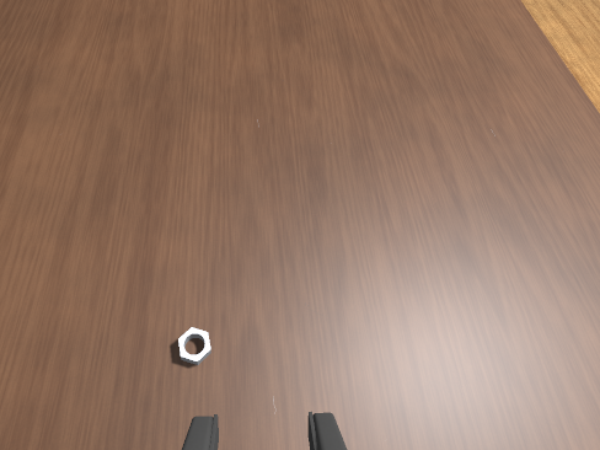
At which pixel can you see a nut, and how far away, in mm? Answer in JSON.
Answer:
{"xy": [189, 336], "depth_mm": 176}

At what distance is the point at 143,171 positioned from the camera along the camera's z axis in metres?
0.219

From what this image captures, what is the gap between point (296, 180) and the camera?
235 millimetres

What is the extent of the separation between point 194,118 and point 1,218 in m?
0.117

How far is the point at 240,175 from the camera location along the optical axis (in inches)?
9.04

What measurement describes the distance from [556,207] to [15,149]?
31.8 cm

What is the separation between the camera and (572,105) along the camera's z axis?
0.316 m

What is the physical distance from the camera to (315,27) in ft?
1.033

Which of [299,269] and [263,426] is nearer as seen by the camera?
[263,426]

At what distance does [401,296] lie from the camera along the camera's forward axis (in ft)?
0.688

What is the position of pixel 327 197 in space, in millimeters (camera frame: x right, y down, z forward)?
(15, -16, 233)

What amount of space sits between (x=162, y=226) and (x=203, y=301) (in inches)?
1.80

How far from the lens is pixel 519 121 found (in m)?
0.296

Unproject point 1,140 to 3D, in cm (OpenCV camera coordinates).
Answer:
(-16.7, -4.7, 21.3)

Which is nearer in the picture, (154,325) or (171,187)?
(154,325)

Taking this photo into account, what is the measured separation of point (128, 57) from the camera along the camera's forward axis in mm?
263

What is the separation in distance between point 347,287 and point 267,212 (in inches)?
2.27
